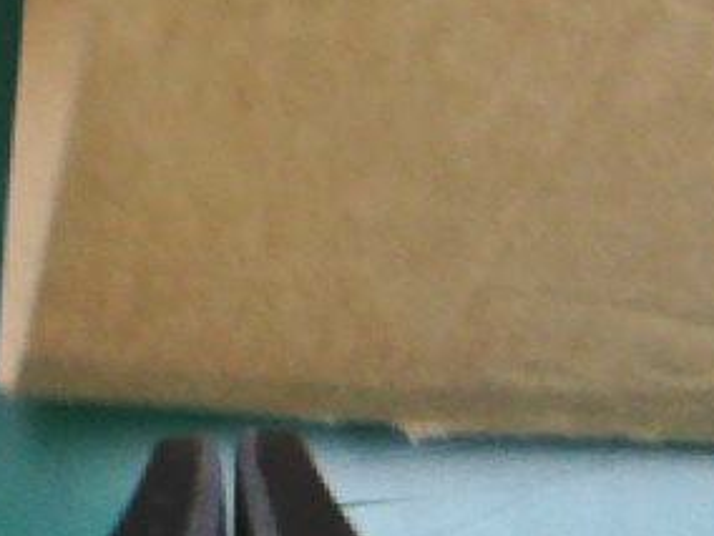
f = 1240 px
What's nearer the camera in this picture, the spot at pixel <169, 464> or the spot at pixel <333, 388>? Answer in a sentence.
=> The spot at pixel <169, 464> is closer to the camera.
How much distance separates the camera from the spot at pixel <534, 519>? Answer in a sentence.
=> That's 8.3 inches.
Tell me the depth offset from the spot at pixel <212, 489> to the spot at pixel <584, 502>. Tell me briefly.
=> Around 4.3 inches deeper.
